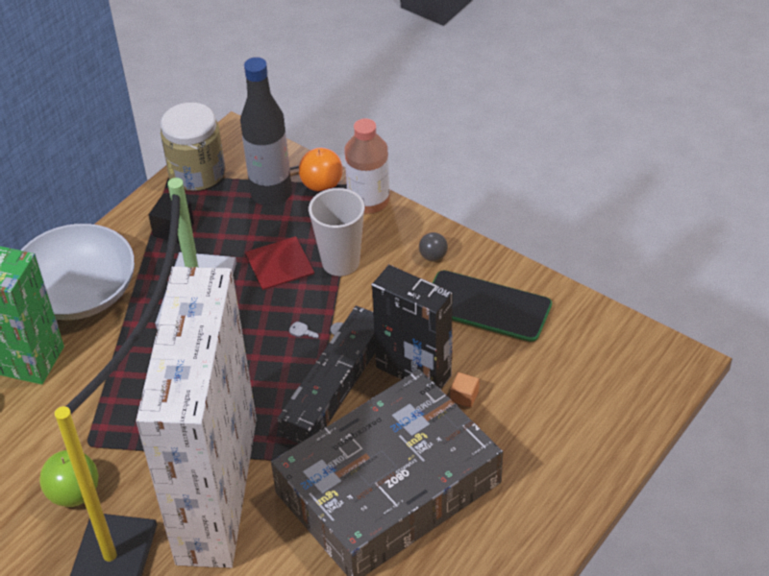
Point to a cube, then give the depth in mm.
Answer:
[464,390], 1720 mm

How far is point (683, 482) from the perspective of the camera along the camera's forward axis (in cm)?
265.5

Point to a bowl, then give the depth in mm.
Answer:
(83, 268), 1910 mm

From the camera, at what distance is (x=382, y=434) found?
64.30 inches

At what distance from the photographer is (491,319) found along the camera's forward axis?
1822 mm

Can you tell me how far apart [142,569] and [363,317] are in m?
0.425

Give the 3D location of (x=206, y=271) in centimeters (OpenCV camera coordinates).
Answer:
(-19.4, -1.8, 152.5)

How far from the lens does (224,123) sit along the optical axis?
83.02 inches

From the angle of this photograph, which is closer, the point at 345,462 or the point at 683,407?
the point at 345,462

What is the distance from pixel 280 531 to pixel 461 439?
9.31 inches

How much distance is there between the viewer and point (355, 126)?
74.24 inches

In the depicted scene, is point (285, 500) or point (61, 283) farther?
point (61, 283)

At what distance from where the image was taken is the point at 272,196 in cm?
197.0

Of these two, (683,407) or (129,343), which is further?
(683,407)

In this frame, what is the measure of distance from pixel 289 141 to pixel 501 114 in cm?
138.1

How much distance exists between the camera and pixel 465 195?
3.194 metres

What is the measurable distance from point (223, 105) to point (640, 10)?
1.113m

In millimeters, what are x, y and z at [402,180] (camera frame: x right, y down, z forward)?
(41, -247, 3232)

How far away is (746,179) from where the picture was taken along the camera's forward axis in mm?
3201
